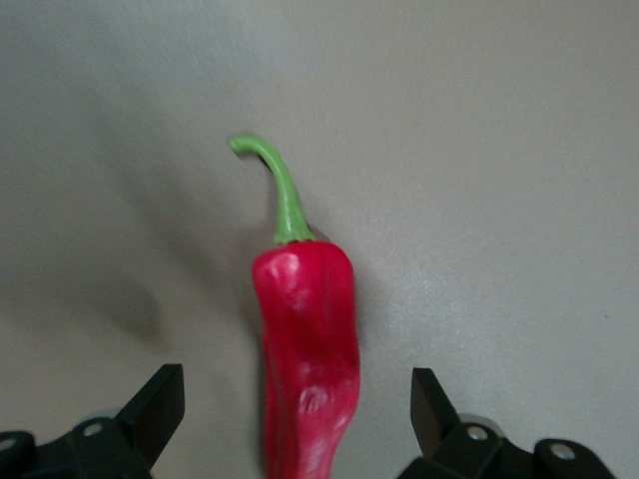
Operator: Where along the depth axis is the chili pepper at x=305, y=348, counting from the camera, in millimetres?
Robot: The chili pepper at x=305, y=348 sits about 150 millimetres away.
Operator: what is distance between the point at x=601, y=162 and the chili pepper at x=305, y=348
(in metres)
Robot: I'd say 0.164 metres.
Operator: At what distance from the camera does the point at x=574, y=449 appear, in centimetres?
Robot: The depth is 9.4 centimetres.
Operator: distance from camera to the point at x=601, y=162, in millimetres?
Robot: It's 183 millimetres away.
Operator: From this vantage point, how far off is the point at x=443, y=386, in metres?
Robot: Roughly 0.194 metres.
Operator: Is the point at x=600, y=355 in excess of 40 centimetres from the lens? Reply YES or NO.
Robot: NO.
